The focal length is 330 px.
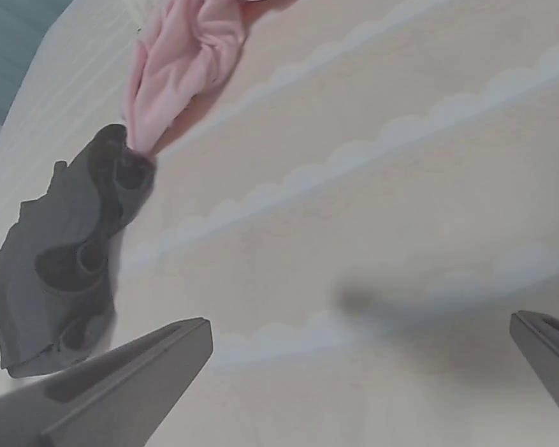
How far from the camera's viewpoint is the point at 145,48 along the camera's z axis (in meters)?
0.223

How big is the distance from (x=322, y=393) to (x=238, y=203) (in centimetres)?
11.1

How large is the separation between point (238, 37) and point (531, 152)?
0.736 ft

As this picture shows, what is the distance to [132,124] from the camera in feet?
0.818

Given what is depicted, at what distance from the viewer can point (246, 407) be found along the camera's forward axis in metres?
0.163

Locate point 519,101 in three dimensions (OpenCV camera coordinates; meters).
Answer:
(0.103, -0.050, 0.112)

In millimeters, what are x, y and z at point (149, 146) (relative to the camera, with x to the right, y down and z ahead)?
(-105, -57, 257)

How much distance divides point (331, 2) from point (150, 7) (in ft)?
0.570

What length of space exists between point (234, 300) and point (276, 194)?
2.41 inches

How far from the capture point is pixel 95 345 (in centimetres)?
24.4

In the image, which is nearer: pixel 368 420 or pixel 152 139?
pixel 368 420

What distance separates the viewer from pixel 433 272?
124 millimetres

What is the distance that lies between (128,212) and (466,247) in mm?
245

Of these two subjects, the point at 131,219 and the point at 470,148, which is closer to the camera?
the point at 470,148

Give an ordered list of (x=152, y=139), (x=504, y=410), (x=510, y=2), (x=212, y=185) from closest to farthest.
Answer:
(x=504, y=410), (x=510, y=2), (x=212, y=185), (x=152, y=139)

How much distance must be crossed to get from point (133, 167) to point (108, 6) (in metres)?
0.591

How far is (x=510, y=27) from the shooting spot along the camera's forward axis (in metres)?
0.118

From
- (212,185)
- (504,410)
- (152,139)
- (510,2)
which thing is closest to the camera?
(504,410)

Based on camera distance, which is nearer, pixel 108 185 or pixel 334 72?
pixel 334 72

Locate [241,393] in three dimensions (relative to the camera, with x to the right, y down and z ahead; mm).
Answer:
(-21, 86, 166)

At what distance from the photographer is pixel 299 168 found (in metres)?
0.177

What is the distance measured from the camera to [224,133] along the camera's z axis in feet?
0.732

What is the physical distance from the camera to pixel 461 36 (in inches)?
5.27
